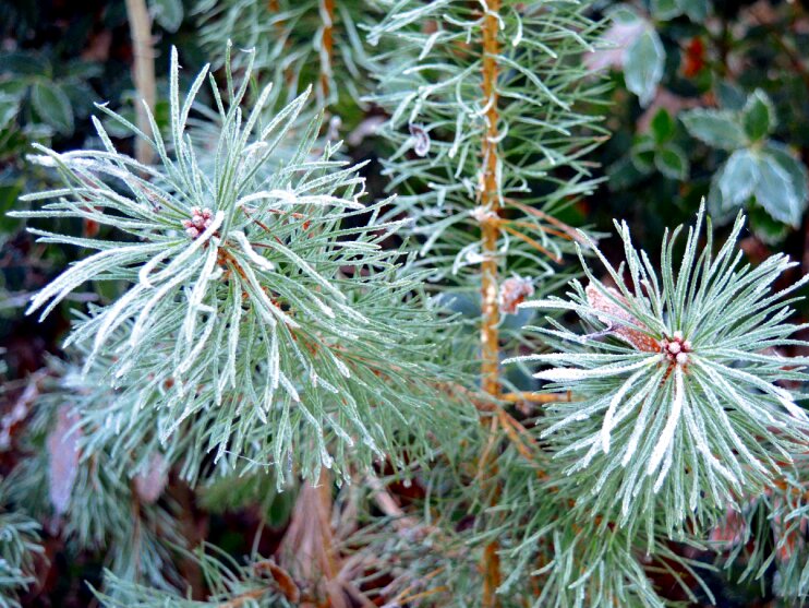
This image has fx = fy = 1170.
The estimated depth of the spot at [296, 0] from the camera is 57.4 cm.
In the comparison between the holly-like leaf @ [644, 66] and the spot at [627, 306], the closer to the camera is the spot at [627, 306].
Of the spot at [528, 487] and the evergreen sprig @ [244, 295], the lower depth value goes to the evergreen sprig @ [244, 295].
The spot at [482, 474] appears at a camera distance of 47.6 cm.
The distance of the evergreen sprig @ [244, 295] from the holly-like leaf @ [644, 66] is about 31.5 cm.
